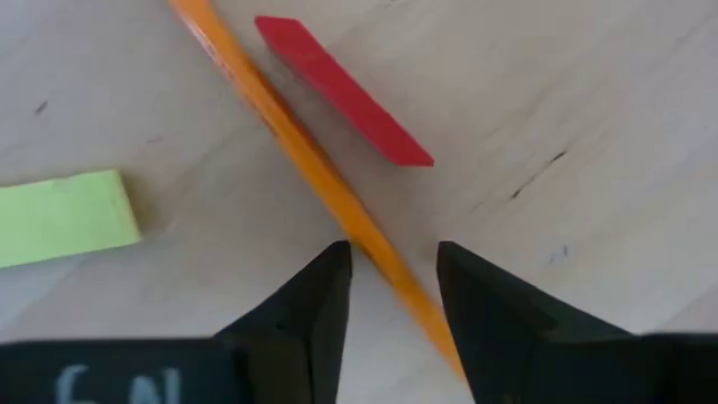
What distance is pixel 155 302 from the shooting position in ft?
0.303

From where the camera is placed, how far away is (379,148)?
0.286 feet

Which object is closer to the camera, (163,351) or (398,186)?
(163,351)

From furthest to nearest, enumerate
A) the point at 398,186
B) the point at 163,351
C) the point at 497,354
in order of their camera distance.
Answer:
the point at 398,186 > the point at 497,354 > the point at 163,351

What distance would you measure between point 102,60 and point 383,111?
0.207 ft

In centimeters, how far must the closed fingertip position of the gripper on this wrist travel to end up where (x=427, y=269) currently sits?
1.4

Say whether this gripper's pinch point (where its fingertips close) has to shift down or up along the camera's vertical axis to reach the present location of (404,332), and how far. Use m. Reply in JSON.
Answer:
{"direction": "down", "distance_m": 0.018}

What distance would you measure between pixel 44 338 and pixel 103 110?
61mm

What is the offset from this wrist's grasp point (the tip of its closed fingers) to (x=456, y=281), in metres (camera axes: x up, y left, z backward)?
(-0.001, -0.013, 0.020)

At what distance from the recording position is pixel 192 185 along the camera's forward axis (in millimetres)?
87

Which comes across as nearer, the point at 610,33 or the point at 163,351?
the point at 163,351

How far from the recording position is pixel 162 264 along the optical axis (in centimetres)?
9.0

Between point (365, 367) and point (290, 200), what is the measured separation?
52 millimetres

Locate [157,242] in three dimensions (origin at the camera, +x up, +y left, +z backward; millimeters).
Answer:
(-11, 49, -89)

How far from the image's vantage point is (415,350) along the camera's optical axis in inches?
4.00

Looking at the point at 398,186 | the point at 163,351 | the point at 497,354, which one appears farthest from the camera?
the point at 398,186

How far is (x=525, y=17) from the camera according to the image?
0.274ft

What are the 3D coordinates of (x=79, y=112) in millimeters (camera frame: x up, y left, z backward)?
(20, 63, -81)

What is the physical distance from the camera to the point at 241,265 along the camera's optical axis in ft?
0.301

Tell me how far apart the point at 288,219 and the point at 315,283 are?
19 millimetres

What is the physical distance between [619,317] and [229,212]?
0.113 metres

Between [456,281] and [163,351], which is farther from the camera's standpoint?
[456,281]

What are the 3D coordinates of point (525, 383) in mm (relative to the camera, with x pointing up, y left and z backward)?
(-31, -28, -61)

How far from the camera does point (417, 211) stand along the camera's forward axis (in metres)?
0.093

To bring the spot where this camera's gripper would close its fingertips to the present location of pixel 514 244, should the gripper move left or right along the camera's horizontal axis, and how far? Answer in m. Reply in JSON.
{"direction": "right", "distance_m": 0.031}

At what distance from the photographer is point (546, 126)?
90 millimetres

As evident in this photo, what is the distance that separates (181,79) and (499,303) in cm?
8.3
